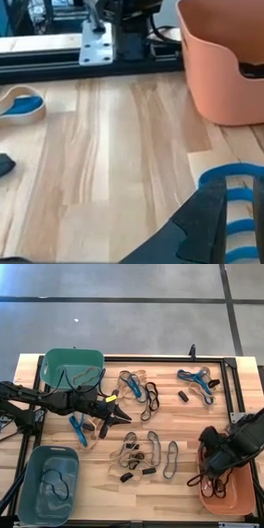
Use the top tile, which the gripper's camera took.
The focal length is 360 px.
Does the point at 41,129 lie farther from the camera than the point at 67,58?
no
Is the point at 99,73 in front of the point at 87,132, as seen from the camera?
no
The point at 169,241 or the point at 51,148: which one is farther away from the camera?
point at 51,148
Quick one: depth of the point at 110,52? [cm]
59.7
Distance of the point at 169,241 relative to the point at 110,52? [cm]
55.4
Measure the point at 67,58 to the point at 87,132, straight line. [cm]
19.5
